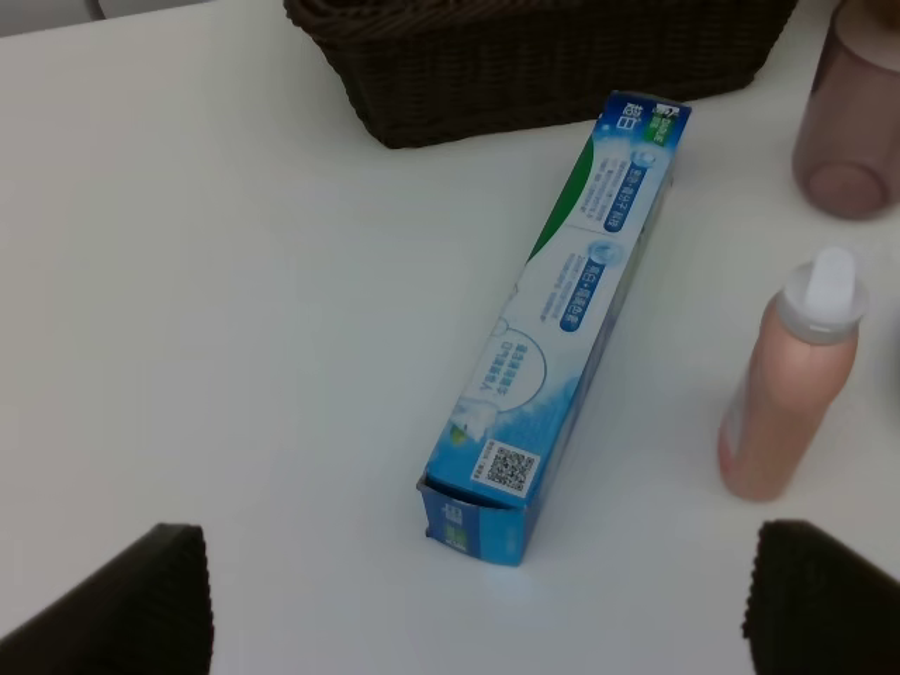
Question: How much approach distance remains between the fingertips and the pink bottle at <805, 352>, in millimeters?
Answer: 164

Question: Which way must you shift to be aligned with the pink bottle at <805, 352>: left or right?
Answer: right

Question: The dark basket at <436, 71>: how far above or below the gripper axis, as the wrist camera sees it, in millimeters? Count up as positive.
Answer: 31

